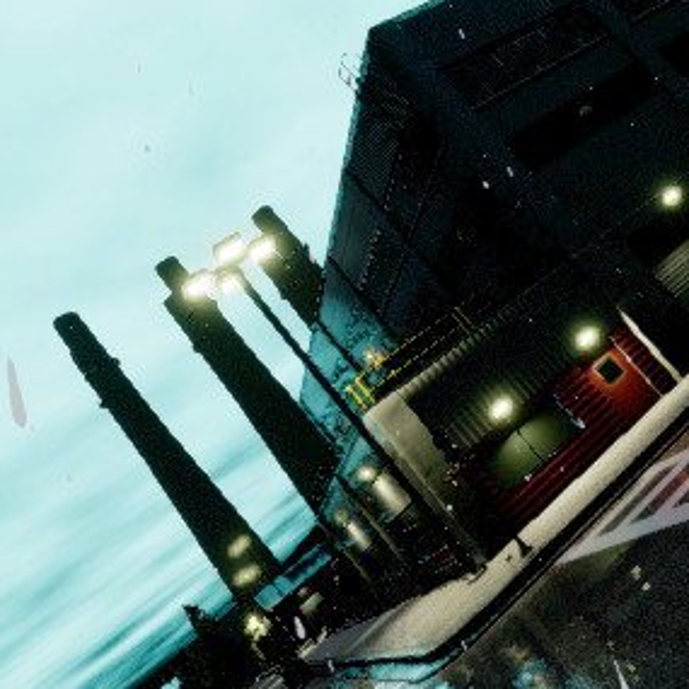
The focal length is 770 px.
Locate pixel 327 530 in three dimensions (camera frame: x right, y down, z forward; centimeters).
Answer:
(-39, 803, 3497)

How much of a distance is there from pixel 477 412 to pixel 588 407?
3288 mm

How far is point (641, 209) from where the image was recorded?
78.0 ft

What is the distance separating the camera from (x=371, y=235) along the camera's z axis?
34390mm

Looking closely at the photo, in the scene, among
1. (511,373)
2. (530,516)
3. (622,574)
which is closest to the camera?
(622,574)

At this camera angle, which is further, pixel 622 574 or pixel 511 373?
pixel 511 373

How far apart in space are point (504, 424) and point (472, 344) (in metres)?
2.41

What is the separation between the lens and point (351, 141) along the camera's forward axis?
30.7 meters

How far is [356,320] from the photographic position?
42330 mm

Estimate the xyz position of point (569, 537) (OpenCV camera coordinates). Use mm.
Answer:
(4278, 3619, 14164)

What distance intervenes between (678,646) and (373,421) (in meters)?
14.4

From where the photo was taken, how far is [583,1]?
2674 centimetres

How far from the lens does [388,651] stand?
19.1 m

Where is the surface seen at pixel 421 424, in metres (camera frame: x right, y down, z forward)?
(2.16, 2.05, 20.27)

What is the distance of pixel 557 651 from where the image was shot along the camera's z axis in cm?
870

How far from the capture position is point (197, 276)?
2004 cm

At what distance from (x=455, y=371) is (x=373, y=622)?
52.8 ft

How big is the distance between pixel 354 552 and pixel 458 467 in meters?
20.3

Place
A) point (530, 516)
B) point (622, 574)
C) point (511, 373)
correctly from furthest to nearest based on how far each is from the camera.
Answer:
point (511, 373) → point (530, 516) → point (622, 574)

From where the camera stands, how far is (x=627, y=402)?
21385 millimetres

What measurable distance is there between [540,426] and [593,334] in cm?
337
